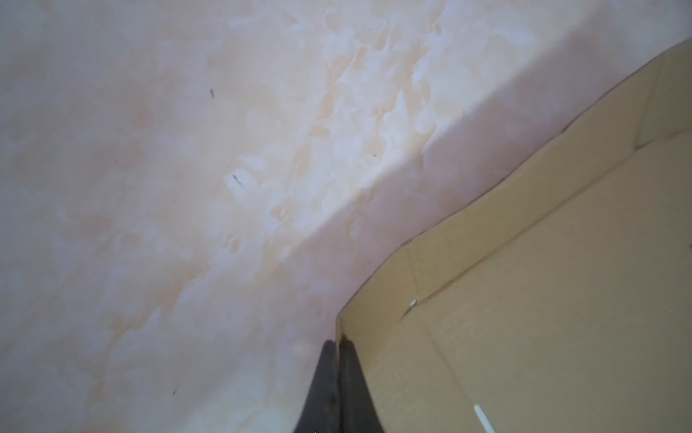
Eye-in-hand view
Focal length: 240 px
depth of pixel (591, 316) - 12.7 cm.
the cardboard at (562, 319) observed depth - 12.6 cm.
pixel (67, 334) depth from viewpoint - 11.0 cm.
